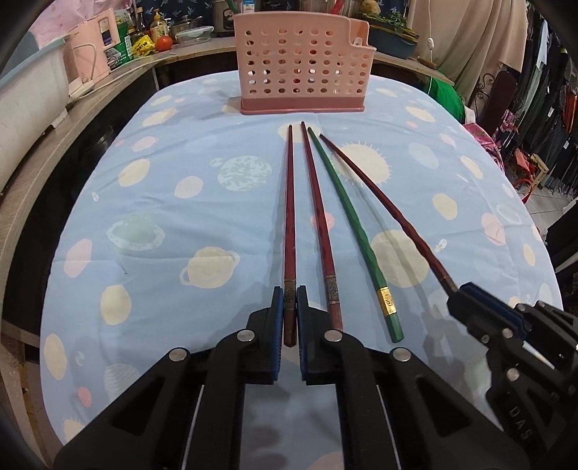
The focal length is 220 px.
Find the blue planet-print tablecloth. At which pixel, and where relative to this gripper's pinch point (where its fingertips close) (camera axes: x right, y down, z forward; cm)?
(144, 202), offset (-14.1, -6.6, 5.1)

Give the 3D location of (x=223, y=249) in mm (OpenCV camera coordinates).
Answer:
(-49, 11, 159)

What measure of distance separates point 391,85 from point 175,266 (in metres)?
0.55

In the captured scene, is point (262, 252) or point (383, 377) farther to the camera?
point (262, 252)

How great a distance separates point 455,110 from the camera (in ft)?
2.36

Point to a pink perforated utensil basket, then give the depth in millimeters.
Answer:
(303, 61), 211 millimeters

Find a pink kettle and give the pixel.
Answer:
[86, 54]

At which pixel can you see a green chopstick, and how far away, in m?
(357, 227), 0.169 m

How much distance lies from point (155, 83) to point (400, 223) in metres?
0.76

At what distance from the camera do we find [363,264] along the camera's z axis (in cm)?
15.6

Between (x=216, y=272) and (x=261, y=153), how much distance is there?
132mm

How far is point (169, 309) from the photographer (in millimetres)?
132

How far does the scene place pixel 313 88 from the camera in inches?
9.69

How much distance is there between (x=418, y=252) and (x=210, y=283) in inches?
6.46

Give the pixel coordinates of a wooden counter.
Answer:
[54, 144]

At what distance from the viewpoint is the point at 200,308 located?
0.14 meters

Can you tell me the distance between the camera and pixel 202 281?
0.14 metres

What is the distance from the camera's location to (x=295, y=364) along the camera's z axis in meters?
0.12

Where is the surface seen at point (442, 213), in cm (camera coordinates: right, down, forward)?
(15.3, -2.1, 18.5)

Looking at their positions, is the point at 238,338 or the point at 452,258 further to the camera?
the point at 452,258

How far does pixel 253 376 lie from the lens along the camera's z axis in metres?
0.07

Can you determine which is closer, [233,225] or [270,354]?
[270,354]
